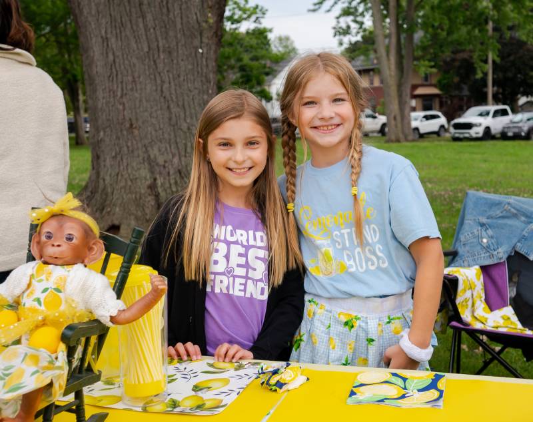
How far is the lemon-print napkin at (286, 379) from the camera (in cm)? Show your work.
Endpoints: (259, 379), (307, 376)
Physical span: about 12.1 cm
Span in pixels = sqrt((307 - 259)^2 + (379 - 376)^2) = 48 px
Focal length: about 670 px
Depth = focal length * physical span / span in pixels = 670 * 12.1 / 48 = 168.9 cm
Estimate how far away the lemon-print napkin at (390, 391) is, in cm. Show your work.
Endpoints: (351, 387), (444, 391)
Physical span: about 22.7 cm
Span in pixels = sqrt((444 - 351)^2 + (391 - 387)^2) = 93 px
Depth = focal length * physical span / span in pixels = 670 * 22.7 / 93 = 163.5 cm
